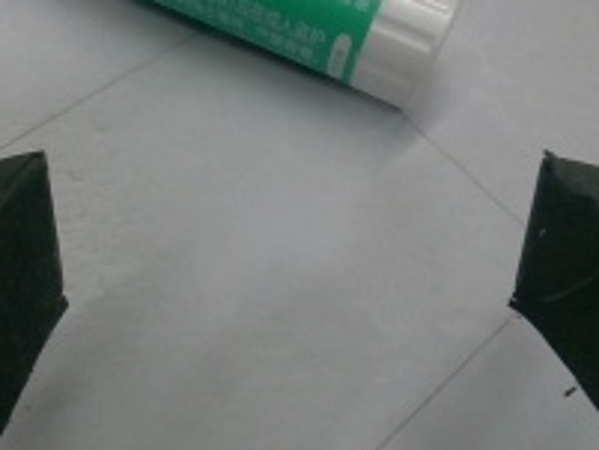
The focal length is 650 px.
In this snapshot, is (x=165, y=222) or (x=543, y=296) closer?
(x=543, y=296)

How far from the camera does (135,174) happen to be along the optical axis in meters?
0.13

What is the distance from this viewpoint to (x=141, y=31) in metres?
0.15

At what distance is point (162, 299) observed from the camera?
12.0cm

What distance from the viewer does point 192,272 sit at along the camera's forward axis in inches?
4.85

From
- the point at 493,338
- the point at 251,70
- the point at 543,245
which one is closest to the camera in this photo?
the point at 543,245

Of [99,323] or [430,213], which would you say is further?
[430,213]

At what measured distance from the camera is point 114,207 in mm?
127

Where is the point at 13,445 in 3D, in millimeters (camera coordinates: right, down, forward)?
(-49, 37, 104)

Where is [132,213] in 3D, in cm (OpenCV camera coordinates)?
(-3.3, -0.2, 12.7)

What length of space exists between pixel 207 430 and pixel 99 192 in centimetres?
5.2

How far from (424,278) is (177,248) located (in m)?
0.05

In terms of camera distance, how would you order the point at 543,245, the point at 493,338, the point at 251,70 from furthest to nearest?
1. the point at 251,70
2. the point at 493,338
3. the point at 543,245

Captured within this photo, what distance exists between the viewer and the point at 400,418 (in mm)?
116

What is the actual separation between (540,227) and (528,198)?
4.2cm

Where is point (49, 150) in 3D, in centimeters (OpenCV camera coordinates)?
(-5.2, -1.5, 13.1)

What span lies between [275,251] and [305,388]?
0.090 feet

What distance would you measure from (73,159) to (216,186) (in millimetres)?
30

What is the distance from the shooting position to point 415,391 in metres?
0.12

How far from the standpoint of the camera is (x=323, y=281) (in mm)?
126

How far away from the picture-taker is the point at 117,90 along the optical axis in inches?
5.51

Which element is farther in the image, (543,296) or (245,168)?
(245,168)

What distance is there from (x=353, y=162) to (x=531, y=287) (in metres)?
0.05
